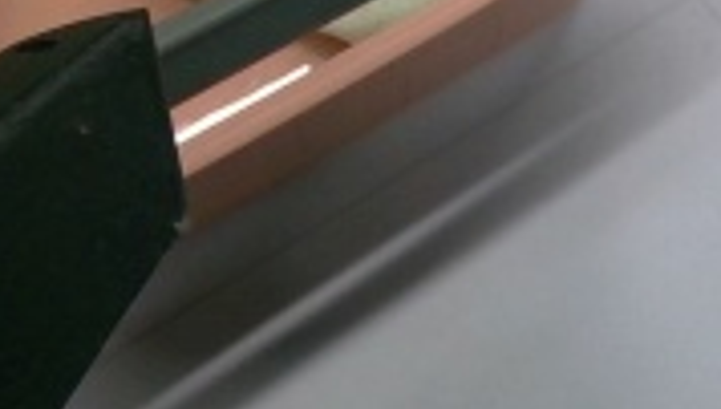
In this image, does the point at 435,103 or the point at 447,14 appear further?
the point at 435,103

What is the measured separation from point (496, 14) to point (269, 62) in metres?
0.059

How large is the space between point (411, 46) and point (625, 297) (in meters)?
0.074

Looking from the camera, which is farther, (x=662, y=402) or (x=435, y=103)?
(x=435, y=103)

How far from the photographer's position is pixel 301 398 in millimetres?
183

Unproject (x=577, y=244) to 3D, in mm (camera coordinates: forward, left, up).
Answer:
(187, -47, -9)

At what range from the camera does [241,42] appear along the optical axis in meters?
0.122

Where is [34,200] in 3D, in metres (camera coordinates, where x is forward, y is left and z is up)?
(0.074, 0.024, 0.001)

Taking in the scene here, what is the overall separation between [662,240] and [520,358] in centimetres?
4.1

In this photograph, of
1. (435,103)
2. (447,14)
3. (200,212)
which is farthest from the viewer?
(435,103)

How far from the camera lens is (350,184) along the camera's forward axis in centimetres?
19.6

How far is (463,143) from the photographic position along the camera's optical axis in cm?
19.6

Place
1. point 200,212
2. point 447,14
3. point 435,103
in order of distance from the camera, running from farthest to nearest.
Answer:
point 435,103, point 200,212, point 447,14

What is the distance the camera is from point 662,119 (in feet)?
0.638

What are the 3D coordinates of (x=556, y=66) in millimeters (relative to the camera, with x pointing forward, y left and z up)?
(200, -46, 32)

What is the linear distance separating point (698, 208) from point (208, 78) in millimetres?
116

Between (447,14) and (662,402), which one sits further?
(662,402)

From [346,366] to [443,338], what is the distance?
0.066ft

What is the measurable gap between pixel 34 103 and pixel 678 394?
14.6 cm

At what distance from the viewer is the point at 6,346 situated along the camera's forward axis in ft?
0.236

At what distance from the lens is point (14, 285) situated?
7.2 centimetres

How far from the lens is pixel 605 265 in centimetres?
18.6

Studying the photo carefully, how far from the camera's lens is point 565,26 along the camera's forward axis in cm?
20.2
